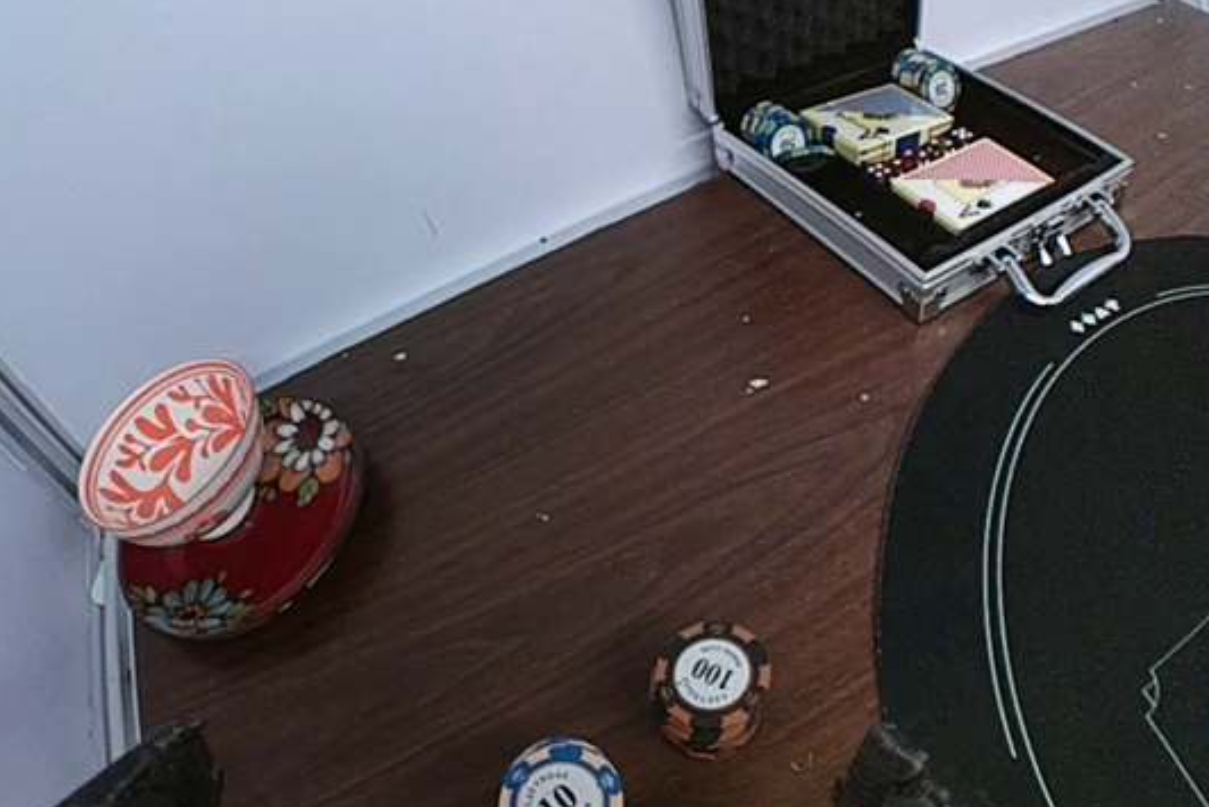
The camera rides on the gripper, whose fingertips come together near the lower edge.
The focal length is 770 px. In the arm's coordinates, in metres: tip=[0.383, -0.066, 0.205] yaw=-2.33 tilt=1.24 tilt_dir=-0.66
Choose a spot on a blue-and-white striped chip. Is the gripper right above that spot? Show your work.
Blue-and-white striped chip: pixel (562, 799)
Spot straight below the gripper: below the picture
Gap right in the picture: about -0.028 m
Gap up in the picture: about 0.035 m
Picture right, in the arm's axes = (cos(yaw), sin(yaw)) = (cos(-2.33), sin(-2.33)) = (-0.688, -0.725)
Picture up, in the arm's axes = (-sin(yaw), cos(yaw)) = (0.725, -0.688)
Move = gap right * picture right + gap up * picture up = -0.028 * (-0.688, -0.725) + 0.035 * (0.725, -0.688) = (0.045, -0.004) m
Target = tip + move = (0.383, -0.066) + (0.045, -0.004) = (0.428, -0.070) m
Distance to move = sqrt(0.045^2 + (-0.004)^2) = 0.045 m
Lined up (within 0.02 m)? 0.045 >= 0.02, so no
